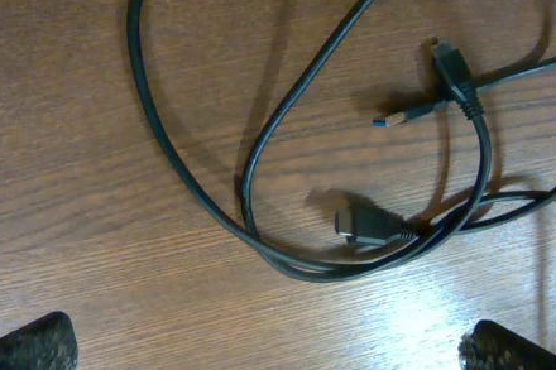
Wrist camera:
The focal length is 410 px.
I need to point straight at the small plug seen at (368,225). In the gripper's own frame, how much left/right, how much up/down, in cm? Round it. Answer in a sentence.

The sideways and vertical offset from the gripper's axis to the small plug seen at (368,225) is 5 centimeters to the right and 4 centimeters down.

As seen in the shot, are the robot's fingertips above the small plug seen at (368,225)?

No.

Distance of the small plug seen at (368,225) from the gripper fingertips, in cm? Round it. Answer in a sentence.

The distance from the fingertips to the small plug seen at (368,225) is 14 centimeters.

